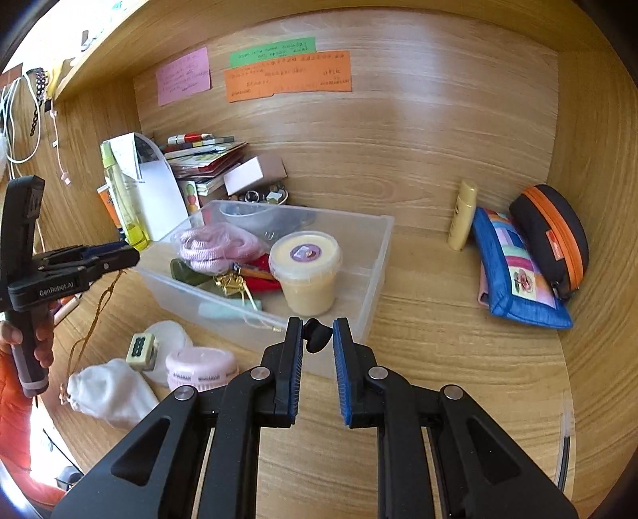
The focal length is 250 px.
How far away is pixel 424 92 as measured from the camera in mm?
246

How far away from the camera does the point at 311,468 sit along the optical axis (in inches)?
5.41

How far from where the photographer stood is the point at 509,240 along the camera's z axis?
0.735ft

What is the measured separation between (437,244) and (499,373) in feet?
0.711

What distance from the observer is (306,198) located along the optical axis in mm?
404

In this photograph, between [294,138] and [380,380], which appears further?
[294,138]

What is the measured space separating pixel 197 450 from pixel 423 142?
379 millimetres

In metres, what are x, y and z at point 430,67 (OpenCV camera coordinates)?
(0.151, -0.259, 0.218)

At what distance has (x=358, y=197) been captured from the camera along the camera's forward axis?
14.83 inches

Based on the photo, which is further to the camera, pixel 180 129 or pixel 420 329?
pixel 180 129

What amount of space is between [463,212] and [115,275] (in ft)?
1.853

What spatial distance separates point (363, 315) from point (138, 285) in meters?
0.340

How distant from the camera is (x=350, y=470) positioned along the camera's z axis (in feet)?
0.437

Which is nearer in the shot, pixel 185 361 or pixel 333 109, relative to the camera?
pixel 185 361

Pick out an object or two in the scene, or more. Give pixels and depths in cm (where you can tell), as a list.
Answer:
- pink round case [199, 367]: 14.8 cm
- blue pouch [514, 272]: 19.2 cm
- mahjong-like tile [142, 347]: 17.2 cm
- white drawstring pouch [108, 391]

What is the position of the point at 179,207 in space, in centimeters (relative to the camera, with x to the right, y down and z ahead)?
(-21.4, -9.1, 33.7)

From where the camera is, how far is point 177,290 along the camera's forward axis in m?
0.200

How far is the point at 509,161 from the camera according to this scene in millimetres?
251
